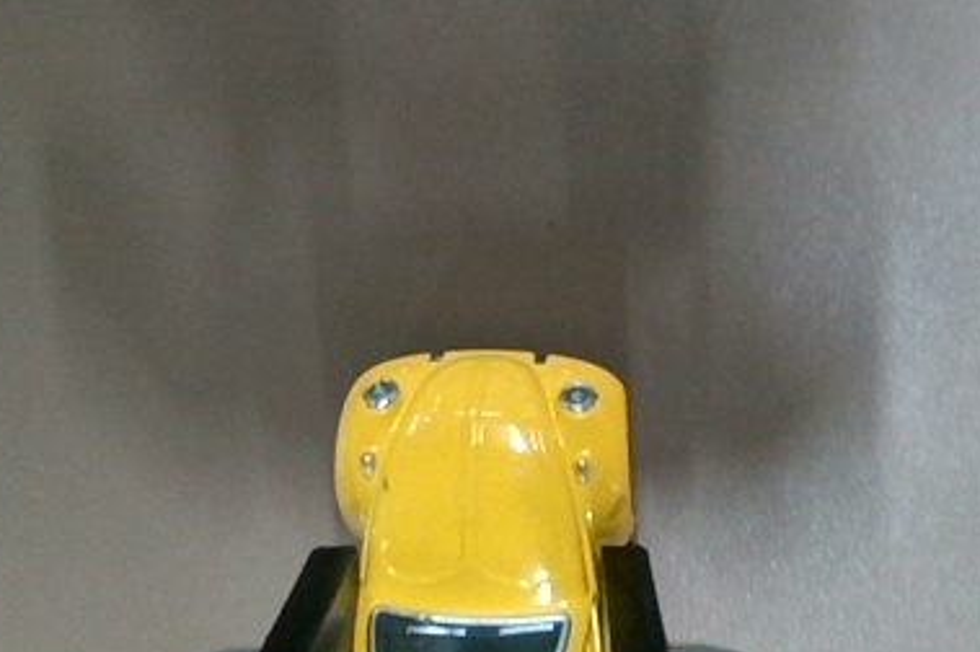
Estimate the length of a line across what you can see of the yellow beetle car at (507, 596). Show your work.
Real size ≈ 3.4 cm
Edges: (358, 600), (601, 594)
Apparent size = √((601 − 358)² + (600 − 594)²) = 243 px
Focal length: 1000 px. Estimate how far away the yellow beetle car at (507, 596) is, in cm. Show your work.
Distance = focal length × real size ÷ apparent size = 1000 × 3.4 ÷ 243 = 14.0 cm
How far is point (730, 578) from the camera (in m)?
0.166
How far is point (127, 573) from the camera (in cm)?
18.0
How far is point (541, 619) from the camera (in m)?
0.137
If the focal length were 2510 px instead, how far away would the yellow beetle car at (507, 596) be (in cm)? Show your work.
Distance = focal length × real size ÷ apparent size = 2510 × 3.4 ÷ 243 = 35.1 cm
